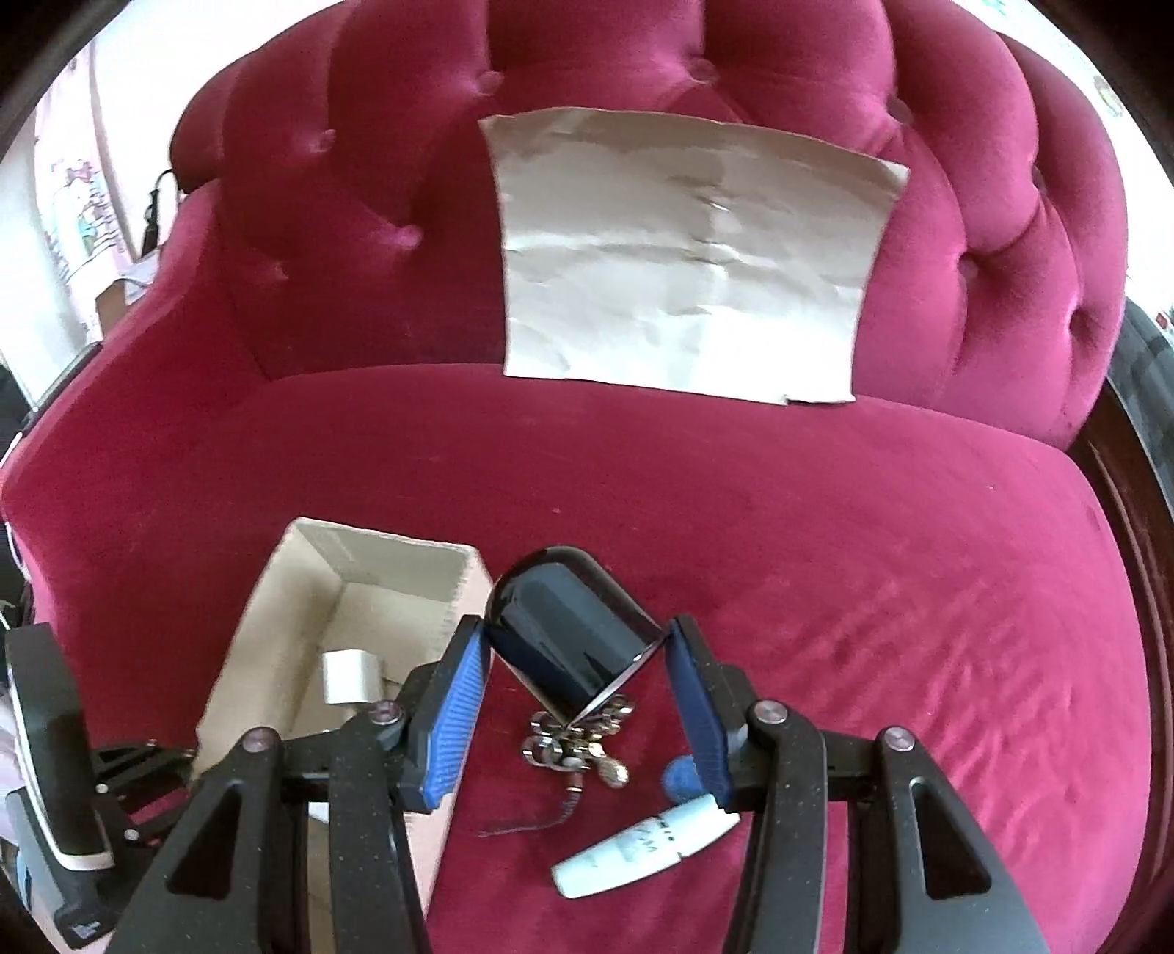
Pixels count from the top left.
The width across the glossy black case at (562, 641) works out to 4 centimetres.
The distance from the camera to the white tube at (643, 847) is 16 centimetres.
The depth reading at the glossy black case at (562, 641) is 10 centimetres.
